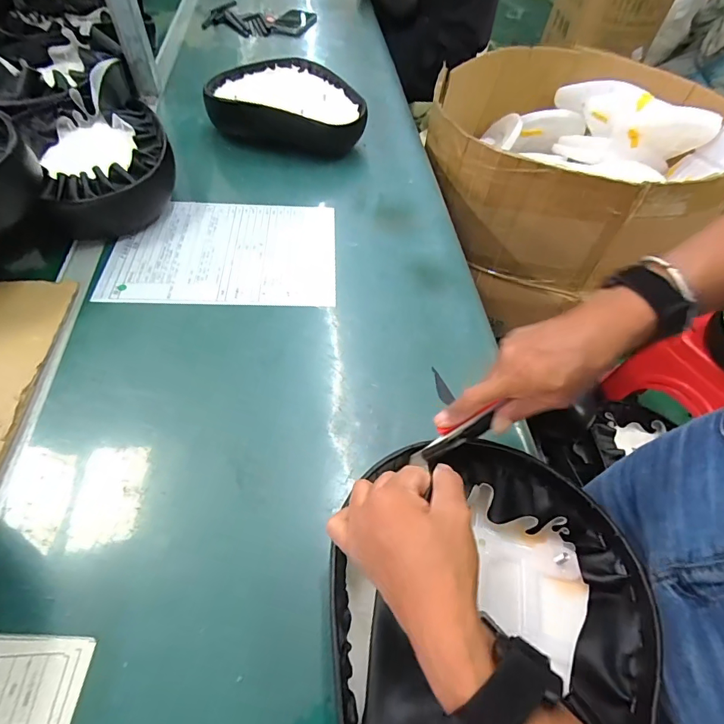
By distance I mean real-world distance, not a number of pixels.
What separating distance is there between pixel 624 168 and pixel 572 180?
449 millimetres

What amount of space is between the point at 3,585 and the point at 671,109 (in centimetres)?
134.6

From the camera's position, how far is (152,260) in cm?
56.5

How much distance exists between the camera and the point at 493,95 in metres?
1.14

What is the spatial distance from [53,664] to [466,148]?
0.82 m

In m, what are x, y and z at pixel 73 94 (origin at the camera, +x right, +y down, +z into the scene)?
(-0.430, -0.399, 0.632)

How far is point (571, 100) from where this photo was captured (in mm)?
1115

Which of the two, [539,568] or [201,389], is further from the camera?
[201,389]

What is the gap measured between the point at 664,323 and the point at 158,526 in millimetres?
431

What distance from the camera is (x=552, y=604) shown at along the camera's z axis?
31.0 cm

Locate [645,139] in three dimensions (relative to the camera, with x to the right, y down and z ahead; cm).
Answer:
(67.6, -53.3, 101.3)

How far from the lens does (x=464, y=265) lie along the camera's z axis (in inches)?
23.37

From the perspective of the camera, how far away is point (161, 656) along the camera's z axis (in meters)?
0.32

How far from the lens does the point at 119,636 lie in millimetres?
322

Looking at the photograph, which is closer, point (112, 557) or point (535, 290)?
point (112, 557)

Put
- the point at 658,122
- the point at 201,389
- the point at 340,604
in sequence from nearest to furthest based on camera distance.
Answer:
1. the point at 340,604
2. the point at 201,389
3. the point at 658,122

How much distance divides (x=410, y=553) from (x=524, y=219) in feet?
2.24

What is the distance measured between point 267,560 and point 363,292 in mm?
335

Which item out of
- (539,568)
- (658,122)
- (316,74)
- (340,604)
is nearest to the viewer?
(340,604)

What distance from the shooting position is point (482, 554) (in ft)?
1.08

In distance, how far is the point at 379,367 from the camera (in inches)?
19.42

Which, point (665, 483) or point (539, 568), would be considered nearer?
point (539, 568)

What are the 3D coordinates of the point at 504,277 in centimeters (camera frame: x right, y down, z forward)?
(29.3, -17.4, 87.2)
